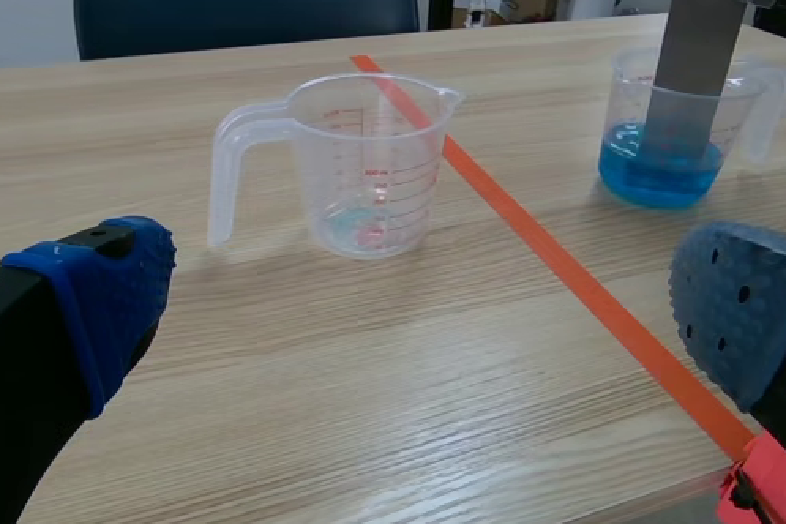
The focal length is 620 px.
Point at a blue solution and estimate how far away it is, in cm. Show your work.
Position in the image: (654, 180)
Opposite edges: (601, 153), (711, 184)
Apparent span = sqrt((711 - 601)^2 + (184 - 153)^2) = 114 px
Physical span: about 7.2 cm
Distance from the camera = focal length * physical span / apparent span = 620 * 7.2 / 114 = 39.2 cm
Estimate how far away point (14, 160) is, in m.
0.456
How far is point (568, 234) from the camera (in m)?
0.395
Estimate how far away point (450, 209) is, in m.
0.417
